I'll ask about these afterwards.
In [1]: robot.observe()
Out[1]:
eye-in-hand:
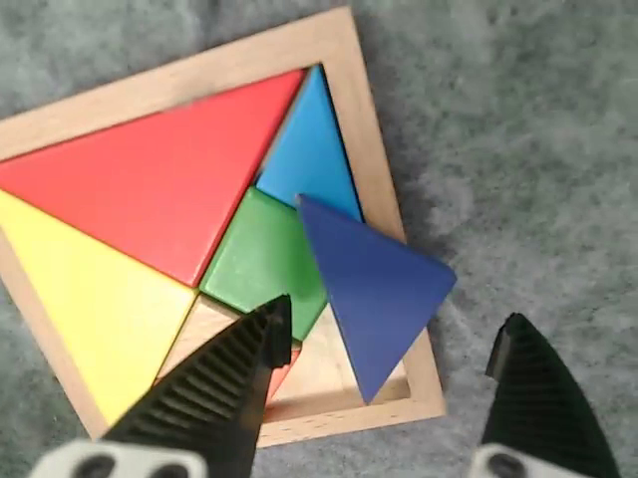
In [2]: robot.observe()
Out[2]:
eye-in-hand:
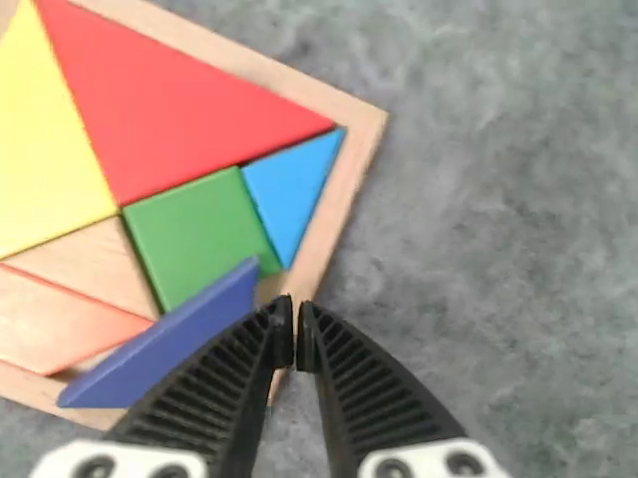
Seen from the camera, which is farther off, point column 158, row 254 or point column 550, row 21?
point column 550, row 21
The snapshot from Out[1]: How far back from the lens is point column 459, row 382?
~152 mm
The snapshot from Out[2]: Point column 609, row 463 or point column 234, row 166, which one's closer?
point column 234, row 166
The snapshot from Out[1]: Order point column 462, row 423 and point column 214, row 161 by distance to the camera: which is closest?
point column 214, row 161
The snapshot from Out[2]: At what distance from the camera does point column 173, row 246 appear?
~135 mm
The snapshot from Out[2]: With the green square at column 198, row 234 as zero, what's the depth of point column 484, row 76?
~23 mm
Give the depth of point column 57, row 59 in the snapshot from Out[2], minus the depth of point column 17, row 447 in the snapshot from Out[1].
-53 mm
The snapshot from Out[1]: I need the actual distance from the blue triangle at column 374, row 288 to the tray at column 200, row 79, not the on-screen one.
~71 mm
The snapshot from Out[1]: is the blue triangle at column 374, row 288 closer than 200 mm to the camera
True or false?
true
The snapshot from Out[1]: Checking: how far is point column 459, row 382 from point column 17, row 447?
~178 mm
